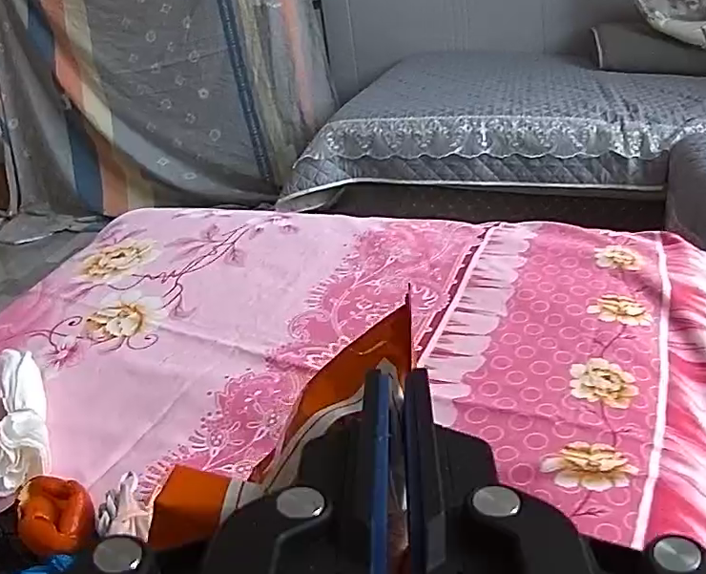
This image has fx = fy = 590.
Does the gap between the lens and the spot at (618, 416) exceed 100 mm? Yes.
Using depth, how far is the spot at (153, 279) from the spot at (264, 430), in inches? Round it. That's roughly 11 in.
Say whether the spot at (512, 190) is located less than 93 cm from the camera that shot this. No.
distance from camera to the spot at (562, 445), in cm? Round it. The camera is 34 cm from the spot at (562, 445).
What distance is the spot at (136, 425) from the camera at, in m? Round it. Its depth is about 0.43 m.
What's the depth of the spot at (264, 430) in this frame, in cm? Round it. Its depth is about 41 cm.
